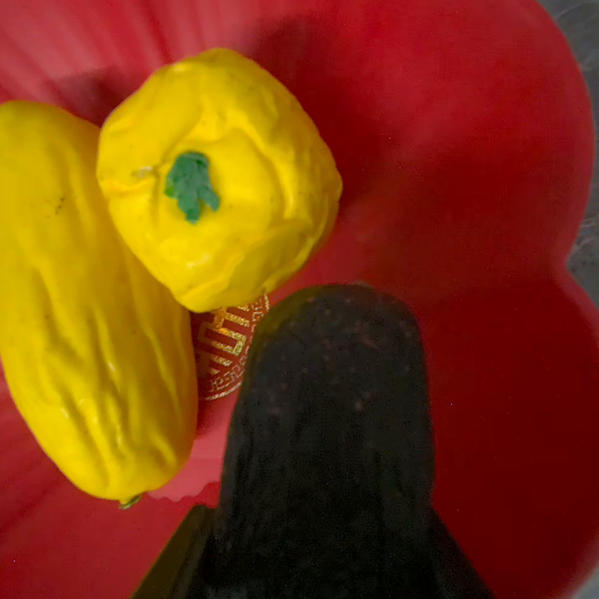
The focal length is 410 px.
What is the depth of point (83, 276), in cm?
11.8
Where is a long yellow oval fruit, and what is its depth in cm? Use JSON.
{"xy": [88, 325], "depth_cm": 11.7}
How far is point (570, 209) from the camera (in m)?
0.09
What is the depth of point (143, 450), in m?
0.12
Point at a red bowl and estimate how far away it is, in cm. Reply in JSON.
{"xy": [419, 54], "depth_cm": 11.3}
